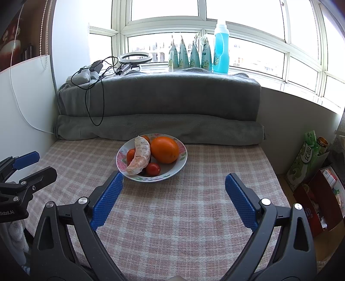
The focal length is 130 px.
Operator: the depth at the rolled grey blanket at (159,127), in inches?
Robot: 16.3 inches
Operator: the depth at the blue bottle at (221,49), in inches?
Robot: 20.9 inches
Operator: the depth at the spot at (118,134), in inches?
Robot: 16.6 inches
